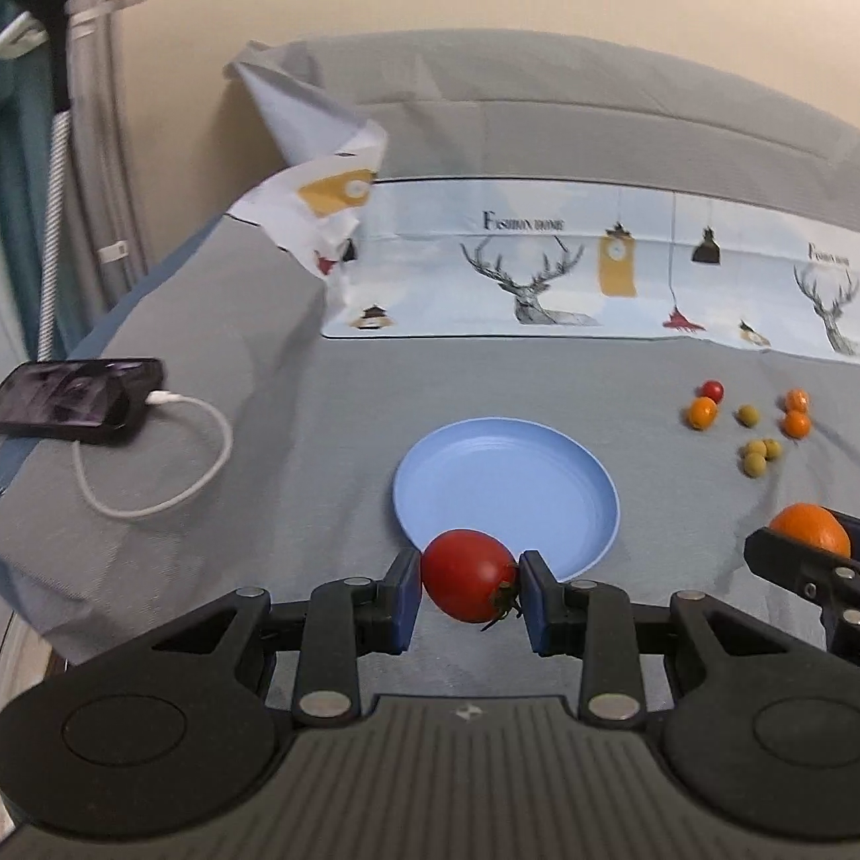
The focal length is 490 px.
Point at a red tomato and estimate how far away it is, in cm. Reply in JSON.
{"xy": [468, 585], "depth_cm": 13.5}
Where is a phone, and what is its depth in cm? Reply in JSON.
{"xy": [73, 400], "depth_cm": 24.8}
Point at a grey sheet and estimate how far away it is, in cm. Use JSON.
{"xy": [275, 397], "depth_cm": 43.1}
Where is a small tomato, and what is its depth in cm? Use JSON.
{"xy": [712, 389], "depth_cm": 56.5}
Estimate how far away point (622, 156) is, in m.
0.644
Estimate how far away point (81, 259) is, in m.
0.614
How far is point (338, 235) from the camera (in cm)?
63.2
